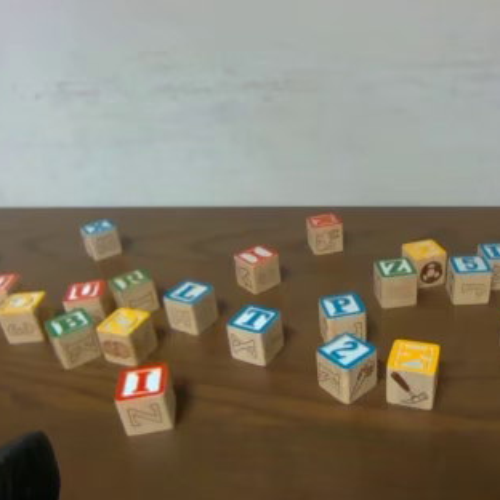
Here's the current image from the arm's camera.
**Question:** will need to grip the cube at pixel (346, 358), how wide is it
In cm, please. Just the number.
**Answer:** 3.8

